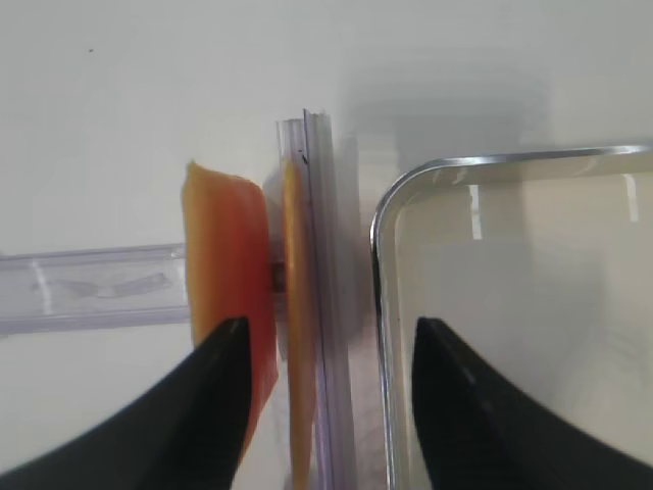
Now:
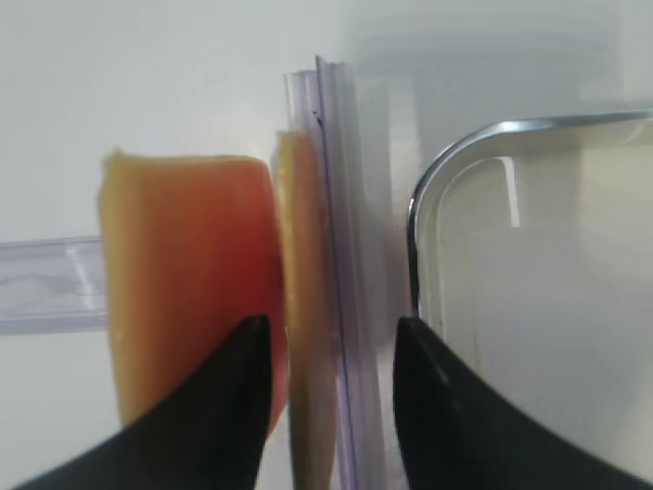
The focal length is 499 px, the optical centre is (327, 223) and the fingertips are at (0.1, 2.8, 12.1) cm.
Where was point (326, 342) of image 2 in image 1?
[310, 335]
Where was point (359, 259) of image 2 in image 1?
[333, 266]
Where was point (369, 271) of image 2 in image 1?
[341, 276]
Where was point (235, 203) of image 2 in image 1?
[247, 217]
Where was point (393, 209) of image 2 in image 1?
[361, 227]
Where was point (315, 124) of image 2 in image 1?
[300, 159]
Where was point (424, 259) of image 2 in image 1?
[385, 267]
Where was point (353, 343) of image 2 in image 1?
[329, 337]
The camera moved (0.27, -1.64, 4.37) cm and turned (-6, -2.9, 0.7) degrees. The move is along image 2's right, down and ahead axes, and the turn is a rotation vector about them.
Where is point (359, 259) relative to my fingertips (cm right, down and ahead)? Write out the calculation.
Same point in image 1: (333, 266)
Lens distortion: small
With the camera's turn undone = (333, 266) rotated by (6, 2.9, -0.7) degrees = (358, 213)
Shift in y = 213 - 259 = -46 px
Pixels from centre = 213 - 223 = -10 px
Depth = (focal length * move down - pixels from centre * move ahead) / shift = (499 * (-1.64) - (-10) * 4.37) / (-46) = (-818.36 - (-43.7)) / (-46) = -774.66 / (-46) = 16.8 cm
Right of the camera = (x - centre x) * depth / focal length = (359 - 327) * 16.8 / 499 = 1.1 cm
Down from the camera = (y - centre y) * depth / focal length = (259 - 223) * 16.8 / 499 = 1.2 cm
From the fingertips = (right, down, depth) - fingertips = (1.1, 1.2, 16.8) - (0.1, 2.8, 12.1) = (1.0, -1.6, 4.7) cm
Between the fingers? no
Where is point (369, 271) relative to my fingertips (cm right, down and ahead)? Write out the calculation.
Same point in image 1: (341, 276)
Lens distortion: small
With the camera's turn undone = (341, 276) rotated by (6, 2.9, -0.7) degrees = (367, 223)
Shift in y = 223 - 271 = -48 px
Pixels from centre = 223 - 223 = 0 px
Depth = (focal length * move down - pixels from centre * move ahead) / shift = (499 * (-1.64) - 0 * 4.37) / (-48) = (-818.36 - 0) / (-48) = -818.36 / (-48) = 17.0 cm
Right of the camera = (x - centre x) * depth / focal length = (369 - 327) * 17.0 / 499 = 1.4 cm
Down from the camera = (y - centre y) * depth / focal length = (271 - 223) * 17.0 / 499 = 1.6 cm
From the fingertips = (right, down, depth) - fingertips = (1.4, 1.6, 17.0) - (0.1, 2.8, 12.1) = (1.3, -1.2, 4.9) cm
Between the fingers? no
